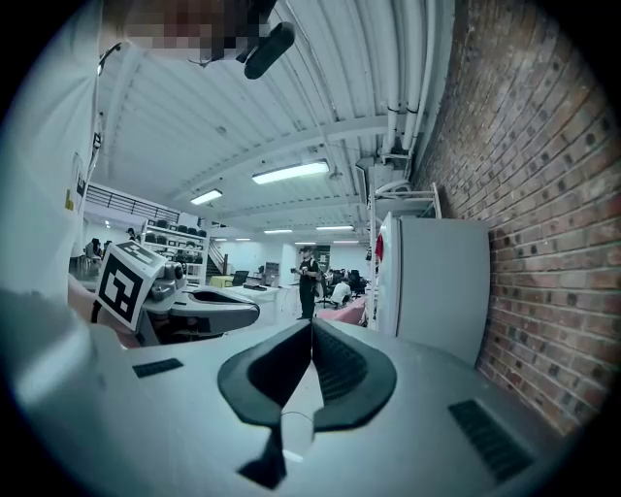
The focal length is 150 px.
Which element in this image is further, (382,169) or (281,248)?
(281,248)

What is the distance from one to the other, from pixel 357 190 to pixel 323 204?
863mm

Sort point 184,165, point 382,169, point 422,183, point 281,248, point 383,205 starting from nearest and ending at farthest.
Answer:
point 383,205
point 422,183
point 382,169
point 184,165
point 281,248

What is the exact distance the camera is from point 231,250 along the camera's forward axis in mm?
4856

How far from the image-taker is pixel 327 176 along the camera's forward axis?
8.508ft

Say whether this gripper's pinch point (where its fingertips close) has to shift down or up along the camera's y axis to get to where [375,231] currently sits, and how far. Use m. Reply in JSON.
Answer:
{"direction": "up", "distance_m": 0.180}

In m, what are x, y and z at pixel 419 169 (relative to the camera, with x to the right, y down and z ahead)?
(1.365, -0.981, 1.482)

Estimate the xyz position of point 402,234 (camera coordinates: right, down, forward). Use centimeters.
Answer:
(41.8, -5.7, 61.5)

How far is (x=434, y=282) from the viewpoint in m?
0.536

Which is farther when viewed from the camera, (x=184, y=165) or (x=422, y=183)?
(x=184, y=165)

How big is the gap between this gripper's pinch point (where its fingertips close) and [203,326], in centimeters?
11.5

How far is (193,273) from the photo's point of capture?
380.0cm

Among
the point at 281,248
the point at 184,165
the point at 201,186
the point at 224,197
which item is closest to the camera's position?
the point at 184,165

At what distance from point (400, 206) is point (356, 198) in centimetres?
205.7

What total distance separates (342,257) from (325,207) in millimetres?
1746

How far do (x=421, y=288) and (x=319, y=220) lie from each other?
373.4 cm

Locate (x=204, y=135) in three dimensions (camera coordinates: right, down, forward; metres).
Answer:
(-1.549, -1.601, 1.512)

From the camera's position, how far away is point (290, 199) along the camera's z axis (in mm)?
3618

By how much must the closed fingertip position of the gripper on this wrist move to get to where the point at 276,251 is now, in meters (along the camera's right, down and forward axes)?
(-1.111, 0.111, 4.368)

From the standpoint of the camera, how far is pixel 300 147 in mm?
1664

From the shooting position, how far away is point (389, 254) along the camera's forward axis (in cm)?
64.9

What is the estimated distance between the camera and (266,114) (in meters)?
1.340

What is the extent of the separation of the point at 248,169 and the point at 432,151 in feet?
9.015

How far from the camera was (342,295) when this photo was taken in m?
3.928

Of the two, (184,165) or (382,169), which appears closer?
(382,169)

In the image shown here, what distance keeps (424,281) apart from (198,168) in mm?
3646

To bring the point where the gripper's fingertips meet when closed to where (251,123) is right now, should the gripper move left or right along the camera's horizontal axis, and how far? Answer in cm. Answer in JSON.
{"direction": "left", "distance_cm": 76.0}
